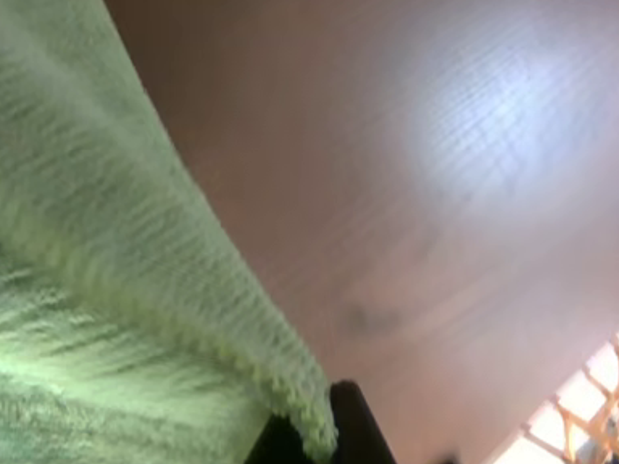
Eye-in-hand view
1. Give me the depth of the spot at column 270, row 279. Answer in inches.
9.4 in
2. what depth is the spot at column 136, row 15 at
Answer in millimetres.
169 mm
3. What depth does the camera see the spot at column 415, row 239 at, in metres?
0.287 m
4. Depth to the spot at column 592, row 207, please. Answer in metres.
0.390 m
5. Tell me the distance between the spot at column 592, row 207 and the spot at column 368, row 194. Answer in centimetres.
23.0 cm
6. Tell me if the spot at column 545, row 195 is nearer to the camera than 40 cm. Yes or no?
yes
